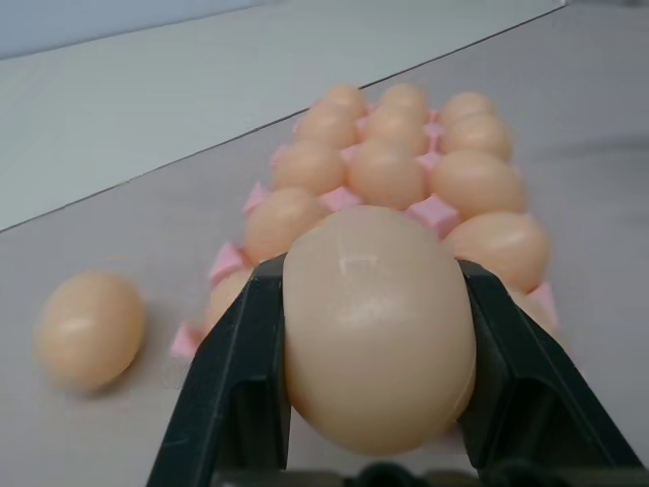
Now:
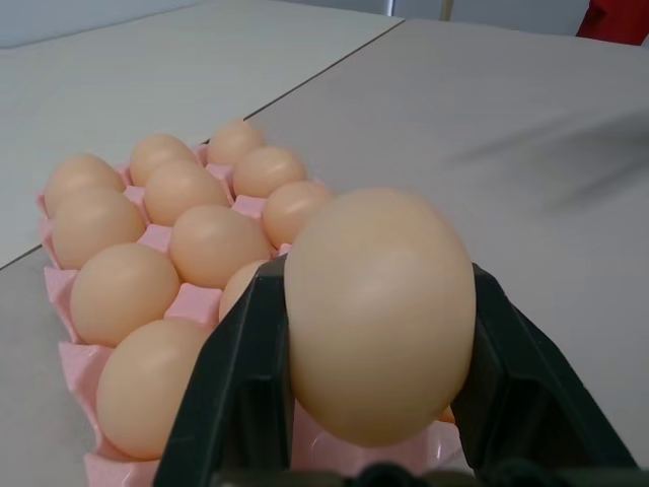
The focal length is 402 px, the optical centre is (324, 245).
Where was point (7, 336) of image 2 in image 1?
[163, 205]
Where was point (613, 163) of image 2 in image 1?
out of view
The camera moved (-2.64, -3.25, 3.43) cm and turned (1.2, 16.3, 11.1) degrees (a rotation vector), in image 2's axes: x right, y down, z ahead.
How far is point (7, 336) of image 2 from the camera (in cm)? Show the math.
In image 1: (163, 205)
Lens distortion: small
Without the rotation = (163, 205) rotated by (-1.2, -16.3, -11.1) degrees = (4, 257)
Shift in y = 257 − 336 = -79 px
Pixels from centre = 257 − 245 = 12 px
Depth = (focal length × move down − pixels from centre × move ahead) ÷ shift = (402 × (-3.25) − 12 × 3.43) ÷ (-79) = (-1306.5 − 41.16) ÷ (-79) = -1347.66 ÷ (-79) = 17.1 cm
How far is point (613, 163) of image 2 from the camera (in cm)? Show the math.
In image 1: out of view, so can't triangulate
Depth ≈ 30.2 cm
